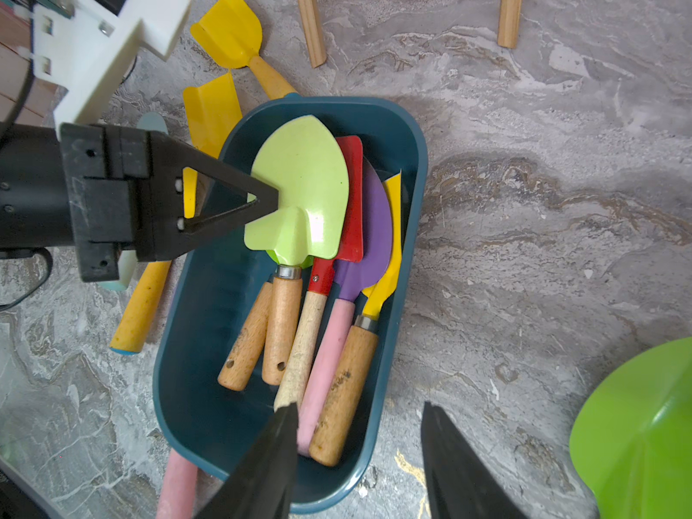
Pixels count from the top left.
> Need the vertical delta between the gripper's pointing axis and the pale green shovel located at 305,180 in tool coordinates. I need it in cm. Answer in a sentence.
In the gripper's frame, the pale green shovel located at 305,180 sits relative to its pointing line, up or down, at 4cm up.
> How far should you strafe to line up with the pale green shovel located at 305,180 in cm? Answer in a sentence.
Seen from the wrist camera, the pale green shovel located at 305,180 is offset from the fingertips by 4cm left.
> How far ahead along the tool axis is the pale green shovel located at 305,180 from the TCP in cm? Answer in a sentence.
Only counting the approach direction, the pale green shovel located at 305,180 is forward of the fingertip plane by 15cm.
